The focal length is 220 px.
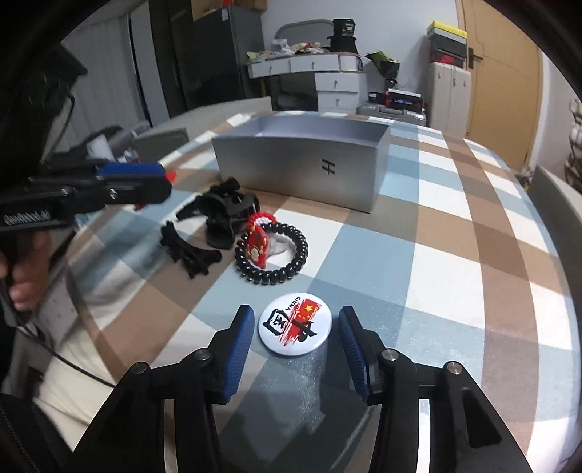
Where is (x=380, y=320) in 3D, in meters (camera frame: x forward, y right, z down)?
(0.124, 0.050, 0.041)

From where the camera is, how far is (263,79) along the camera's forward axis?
1.59 meters

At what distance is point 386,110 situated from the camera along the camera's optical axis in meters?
1.12

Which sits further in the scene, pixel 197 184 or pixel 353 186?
pixel 197 184

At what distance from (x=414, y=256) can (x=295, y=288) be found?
0.10 metres

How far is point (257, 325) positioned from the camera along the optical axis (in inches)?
5.10

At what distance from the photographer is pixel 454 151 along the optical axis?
0.32 metres

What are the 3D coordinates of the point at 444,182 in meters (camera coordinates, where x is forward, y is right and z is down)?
(0.235, 0.191, -0.091)

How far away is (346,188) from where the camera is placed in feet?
0.62

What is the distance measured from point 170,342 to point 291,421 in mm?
91

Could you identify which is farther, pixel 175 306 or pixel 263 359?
pixel 175 306

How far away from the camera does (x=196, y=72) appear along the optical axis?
1587 mm

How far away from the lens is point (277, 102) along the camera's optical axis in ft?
5.74

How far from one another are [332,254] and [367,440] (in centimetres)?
12.7

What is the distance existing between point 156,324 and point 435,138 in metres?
0.56

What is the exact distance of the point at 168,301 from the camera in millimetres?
146

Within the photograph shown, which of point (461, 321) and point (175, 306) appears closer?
point (461, 321)

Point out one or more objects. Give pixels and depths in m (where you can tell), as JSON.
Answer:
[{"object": "checked tablecloth", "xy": [454, 226], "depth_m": 0.177}, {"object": "white badge", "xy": [295, 328], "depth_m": 0.118}, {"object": "black bead bracelet", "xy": [272, 254]}, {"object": "red charm", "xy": [256, 243], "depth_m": 0.157}]
